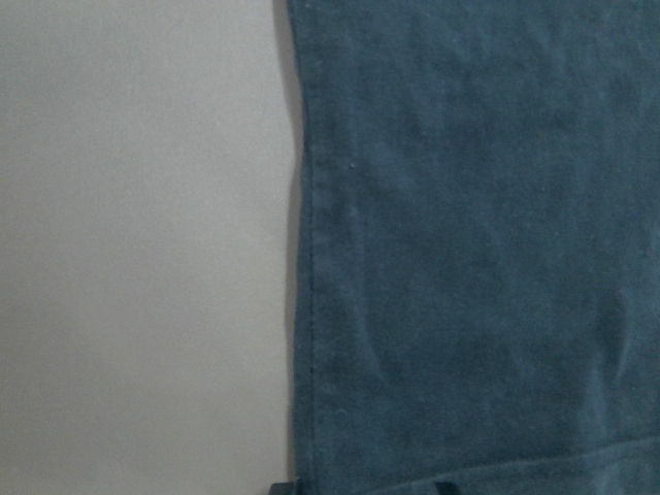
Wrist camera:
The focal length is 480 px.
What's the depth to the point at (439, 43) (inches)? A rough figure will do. About 7 in.
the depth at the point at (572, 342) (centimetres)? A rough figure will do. Estimated at 18 cm.
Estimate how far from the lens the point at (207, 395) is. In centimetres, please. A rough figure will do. Approximately 15 cm.
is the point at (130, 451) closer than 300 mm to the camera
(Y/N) Y
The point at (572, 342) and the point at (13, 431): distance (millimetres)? Somewhere around 185 mm.
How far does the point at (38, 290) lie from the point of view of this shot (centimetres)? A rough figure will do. 14 cm.
